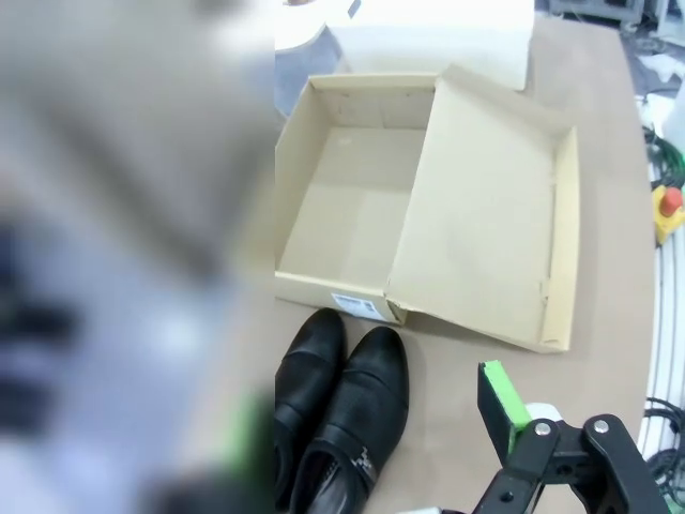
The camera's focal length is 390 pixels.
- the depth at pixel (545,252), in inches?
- Roughly 18.1 inches from the viewpoint.
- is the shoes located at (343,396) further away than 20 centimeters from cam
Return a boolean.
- True
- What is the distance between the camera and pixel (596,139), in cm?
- Around 50.5 centimeters.
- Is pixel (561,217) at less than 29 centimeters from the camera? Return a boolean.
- False
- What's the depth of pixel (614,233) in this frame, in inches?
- It's 17.5 inches away.
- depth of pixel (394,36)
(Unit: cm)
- That's 56.4 centimeters.
